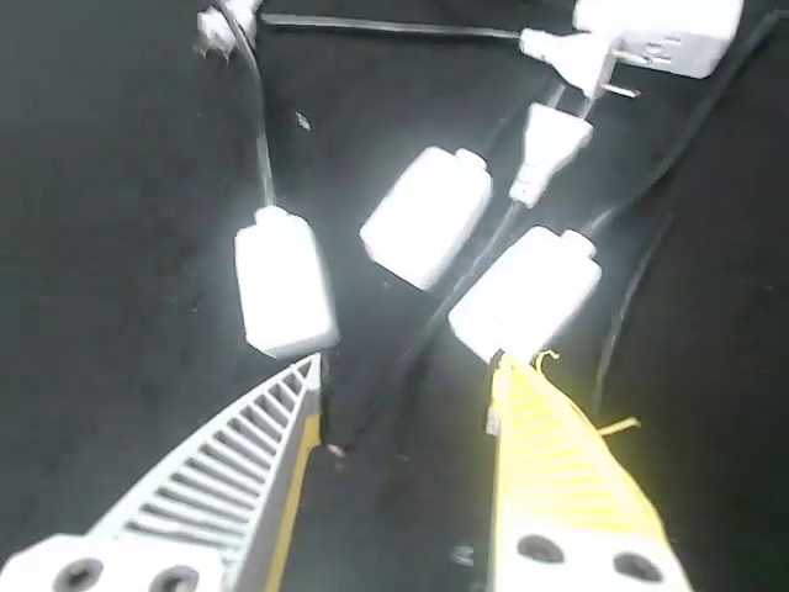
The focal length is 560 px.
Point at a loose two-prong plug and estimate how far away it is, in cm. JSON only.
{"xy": [543, 138], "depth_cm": 21.2}
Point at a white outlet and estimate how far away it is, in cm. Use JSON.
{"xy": [661, 27], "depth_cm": 20.7}
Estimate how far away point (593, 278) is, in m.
0.18
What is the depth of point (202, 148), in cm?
26.8
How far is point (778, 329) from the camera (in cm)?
18.8
